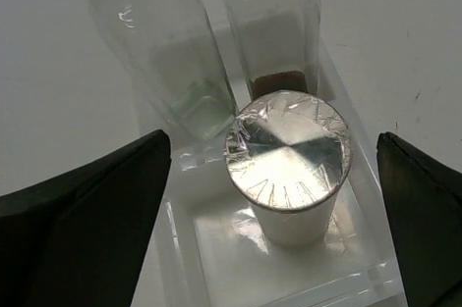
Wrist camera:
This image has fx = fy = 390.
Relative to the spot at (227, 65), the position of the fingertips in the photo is lower.
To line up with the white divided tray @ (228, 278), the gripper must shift left.
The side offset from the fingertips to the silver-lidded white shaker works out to 0.5 centimeters to the right.
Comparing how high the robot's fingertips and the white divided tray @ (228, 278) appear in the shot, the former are higher.
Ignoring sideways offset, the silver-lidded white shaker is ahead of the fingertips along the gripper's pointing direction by 2.5 centimeters.
